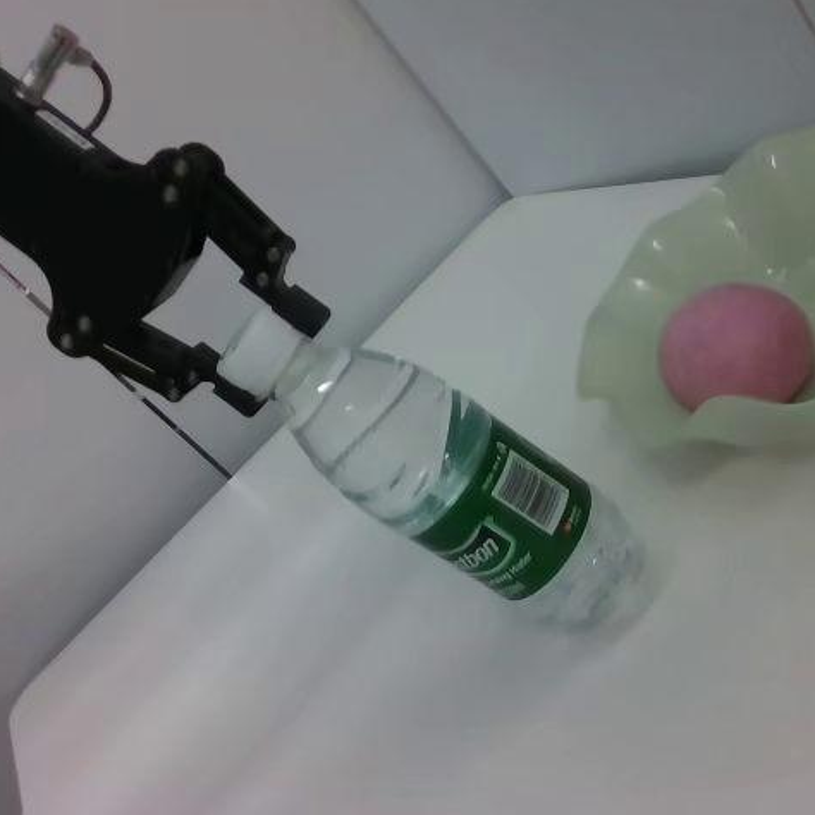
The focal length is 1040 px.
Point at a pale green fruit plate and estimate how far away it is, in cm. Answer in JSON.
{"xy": [788, 222], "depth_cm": 52.5}
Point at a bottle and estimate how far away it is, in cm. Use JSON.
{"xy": [410, 449], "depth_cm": 37.2}
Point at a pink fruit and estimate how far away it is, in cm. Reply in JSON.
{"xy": [738, 341], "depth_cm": 43.2}
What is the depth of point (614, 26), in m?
0.663
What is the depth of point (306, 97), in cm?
85.6
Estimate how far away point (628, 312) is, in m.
0.517
